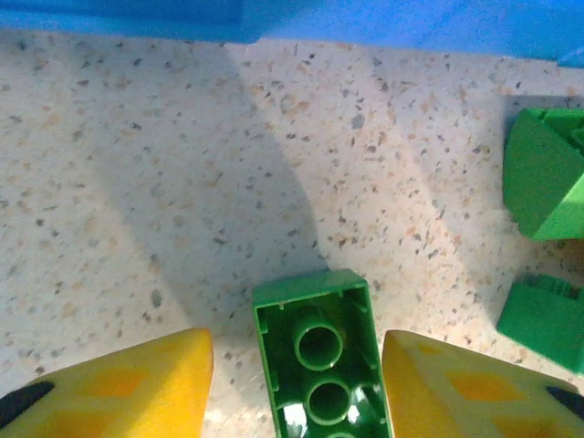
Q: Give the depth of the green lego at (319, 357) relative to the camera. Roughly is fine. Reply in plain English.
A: Seen from the camera, the green lego at (319, 357) lies at a depth of 10 centimeters.
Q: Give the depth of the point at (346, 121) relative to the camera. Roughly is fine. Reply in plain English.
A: Seen from the camera, the point at (346, 121) lies at a depth of 11 centimeters.
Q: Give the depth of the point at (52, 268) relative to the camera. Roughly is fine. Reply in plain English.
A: Seen from the camera, the point at (52, 268) lies at a depth of 11 centimeters.
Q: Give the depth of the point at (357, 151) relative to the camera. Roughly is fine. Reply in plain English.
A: Seen from the camera, the point at (357, 151) lies at a depth of 12 centimeters.
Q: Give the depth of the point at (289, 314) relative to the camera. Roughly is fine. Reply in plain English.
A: Seen from the camera, the point at (289, 314) lies at a depth of 11 centimeters.
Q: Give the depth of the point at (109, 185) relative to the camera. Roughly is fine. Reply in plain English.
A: Seen from the camera, the point at (109, 185) lies at a depth of 11 centimeters.
